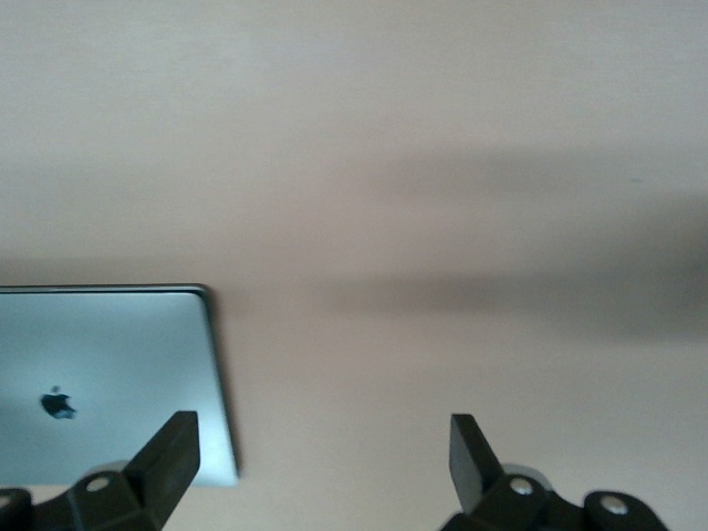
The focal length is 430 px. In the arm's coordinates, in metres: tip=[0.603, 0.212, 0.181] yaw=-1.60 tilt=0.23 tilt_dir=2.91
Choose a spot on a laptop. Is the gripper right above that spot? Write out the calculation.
Laptop: pixel (102, 362)
Going straight down, the gripper lands at: (351, 265)
Offset right in the image ≈ -0.216 m
Offset up in the image ≈ -0.085 m
Image right, in the arm's axes = (cos(yaw), sin(yaw)) = (cos(-1.60), sin(-1.60)) = (-0.029, -1.000)
Image up, in the arm's axes = (-sin(yaw), cos(yaw)) = (1.000, -0.029)
Move = offset right × image right + offset up × image up = -0.216 × (-0.029, -1.000) + (-0.085) × (1.000, -0.029) = (-0.079, 0.218) m
New position = tip + move = (0.603, 0.212) + (-0.079, 0.218) = (0.524, 0.430) m
Distance to move = √((-0.079)² + 0.218²) = 0.232 m
Lined up (within 0.02 m)? 0.232 ≥ 0.02, so no
